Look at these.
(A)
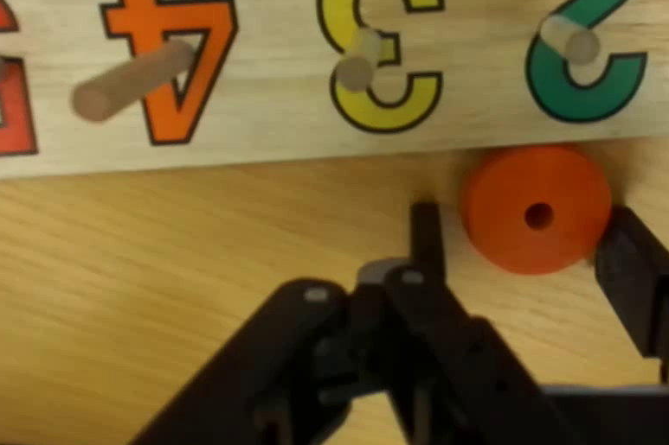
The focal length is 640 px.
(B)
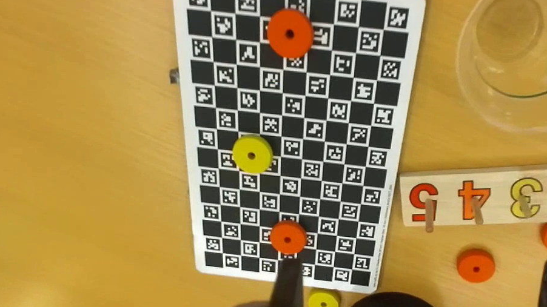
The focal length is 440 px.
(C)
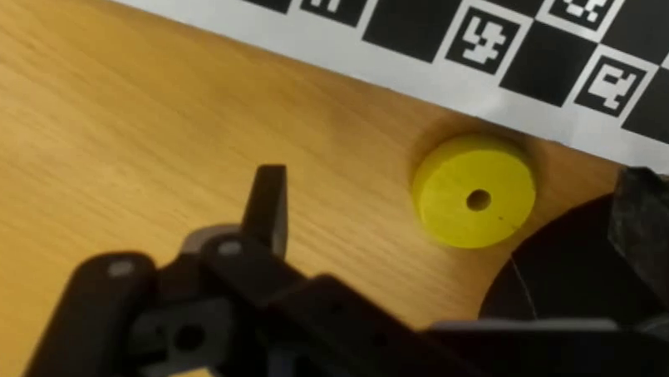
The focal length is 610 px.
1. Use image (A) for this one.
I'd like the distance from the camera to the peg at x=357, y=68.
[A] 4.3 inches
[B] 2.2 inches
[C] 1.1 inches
[A]
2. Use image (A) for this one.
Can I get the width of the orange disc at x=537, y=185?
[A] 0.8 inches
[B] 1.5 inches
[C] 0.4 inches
[B]
